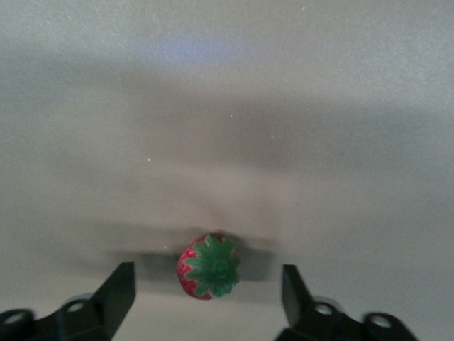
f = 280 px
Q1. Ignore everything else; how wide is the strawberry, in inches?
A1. 1.2 inches

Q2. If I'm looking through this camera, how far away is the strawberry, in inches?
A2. 5.5 inches

